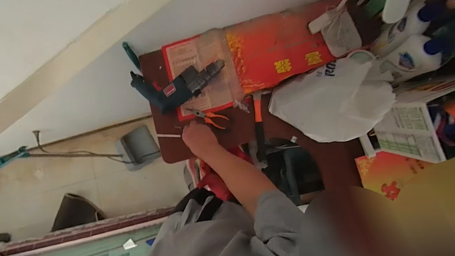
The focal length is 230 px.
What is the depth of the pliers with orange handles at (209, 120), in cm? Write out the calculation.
Edges: (189, 108), (227, 120)
Actual size ≈ 13.1 cm
Apparent size = √((227 - 189)² + (120 - 108)²) = 40 px
Depth = focal length · actual size / apparent size = 230 · 13.1 / 40 = 75.3 cm
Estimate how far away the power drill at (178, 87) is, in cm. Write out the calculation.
Edges: (131, 78), (224, 65)
Actual size ≈ 30.8 cm
Apparent size = √((224 - 131)² + (78 - 65)²) = 94 px
Depth = focal length · actual size / apparent size = 230 · 30.8 / 94 = 75.4 cm
